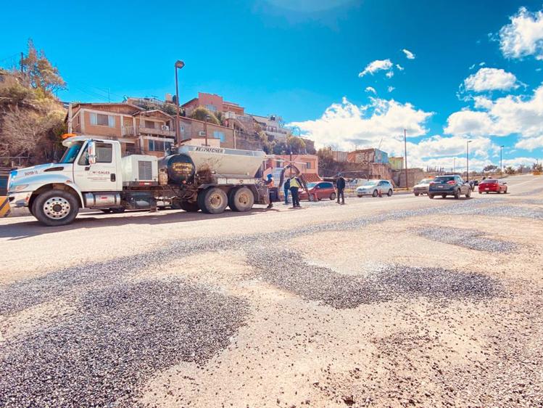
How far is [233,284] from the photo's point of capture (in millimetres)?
3389

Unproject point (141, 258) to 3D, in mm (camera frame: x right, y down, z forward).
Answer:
(-2076, 858, 4479)

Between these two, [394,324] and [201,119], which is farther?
[201,119]

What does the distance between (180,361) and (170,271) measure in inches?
80.9

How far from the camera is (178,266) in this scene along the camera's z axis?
4.02 metres

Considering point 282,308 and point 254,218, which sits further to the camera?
point 254,218

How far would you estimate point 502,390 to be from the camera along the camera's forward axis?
168 cm

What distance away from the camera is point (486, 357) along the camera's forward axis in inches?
78.8

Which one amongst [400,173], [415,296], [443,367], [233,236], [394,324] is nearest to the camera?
[443,367]

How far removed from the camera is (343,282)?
3466mm

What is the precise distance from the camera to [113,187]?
9.71 meters

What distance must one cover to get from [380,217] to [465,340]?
731cm

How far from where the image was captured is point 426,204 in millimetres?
14211

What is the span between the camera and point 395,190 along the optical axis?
40.8 m

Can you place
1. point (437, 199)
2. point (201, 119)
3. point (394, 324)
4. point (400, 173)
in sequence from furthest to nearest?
point (400, 173) → point (201, 119) → point (437, 199) → point (394, 324)

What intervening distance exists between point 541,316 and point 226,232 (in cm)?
545

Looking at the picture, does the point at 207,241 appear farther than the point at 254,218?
No

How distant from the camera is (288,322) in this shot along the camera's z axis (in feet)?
8.15

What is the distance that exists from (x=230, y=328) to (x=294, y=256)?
2339mm

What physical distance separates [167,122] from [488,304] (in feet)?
138

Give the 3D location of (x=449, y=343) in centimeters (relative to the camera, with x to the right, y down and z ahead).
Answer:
(137, 108, 217)

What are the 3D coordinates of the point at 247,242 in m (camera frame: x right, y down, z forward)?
(-0.48, 0.77, 5.58)

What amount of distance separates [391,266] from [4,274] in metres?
5.38
